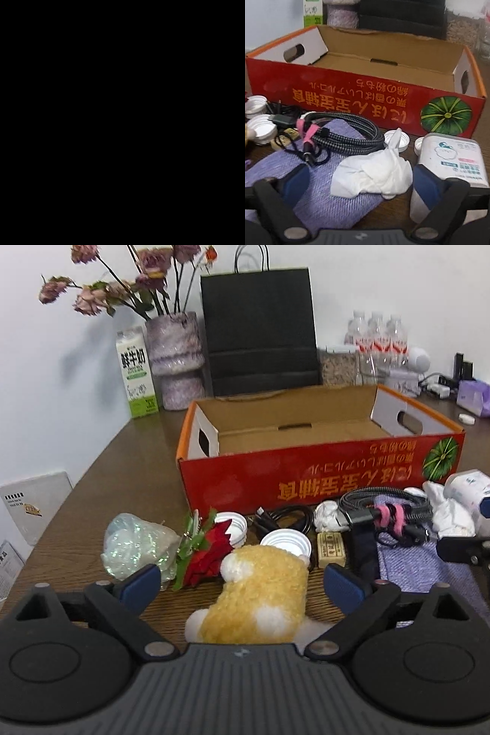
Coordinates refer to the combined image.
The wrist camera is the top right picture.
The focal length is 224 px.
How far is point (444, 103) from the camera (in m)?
0.230
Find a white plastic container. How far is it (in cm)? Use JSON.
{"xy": [452, 162], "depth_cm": 17.6}
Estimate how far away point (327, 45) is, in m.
0.485
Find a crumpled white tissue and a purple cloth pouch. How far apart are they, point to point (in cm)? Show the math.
Crumpled white tissue: pixel (377, 174), depth ≈ 17.4 cm
Purple cloth pouch: pixel (326, 195), depth ≈ 16.9 cm
Difference across the image ≈ 4.4 cm
Depth difference = 17.4 − 16.9 = 0.5 cm
Straight-line distance = √(difference across the image² + depth difference²) = √(4.4² + 0.5²) = 4.4 cm
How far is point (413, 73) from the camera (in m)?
0.424
